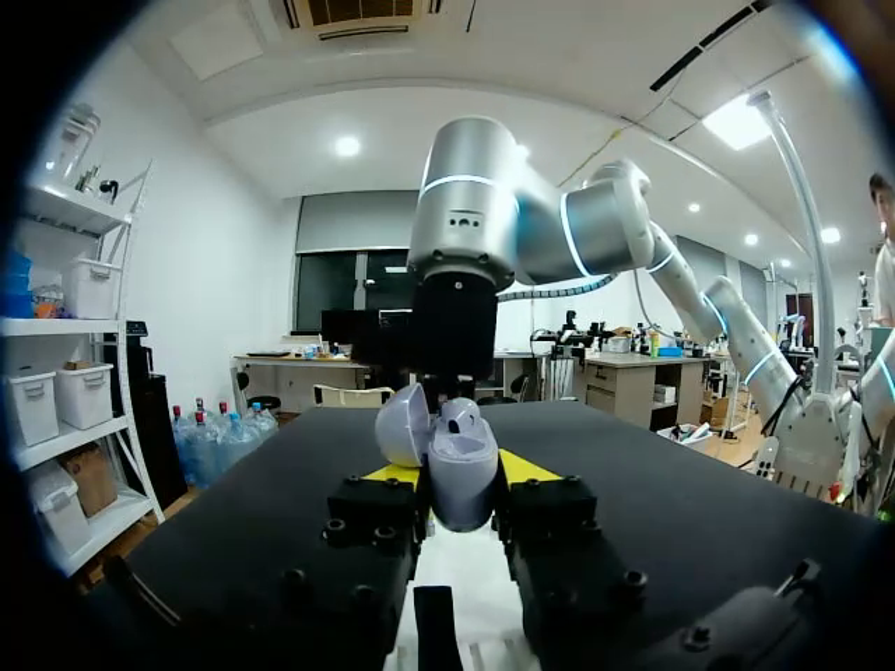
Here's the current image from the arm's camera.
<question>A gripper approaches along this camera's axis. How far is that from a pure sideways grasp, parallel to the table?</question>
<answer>approximately 1 deg</answer>
